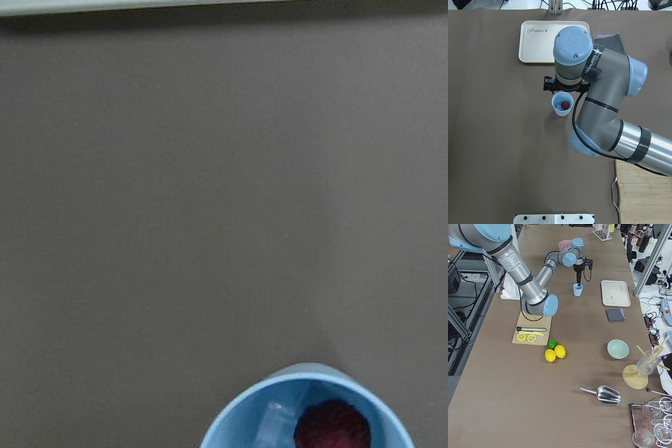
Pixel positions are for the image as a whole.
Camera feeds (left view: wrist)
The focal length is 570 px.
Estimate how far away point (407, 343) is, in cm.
27.4
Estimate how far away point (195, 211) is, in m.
0.285
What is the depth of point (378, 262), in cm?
27.9
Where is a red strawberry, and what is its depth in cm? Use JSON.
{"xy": [331, 440], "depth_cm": 24.1}
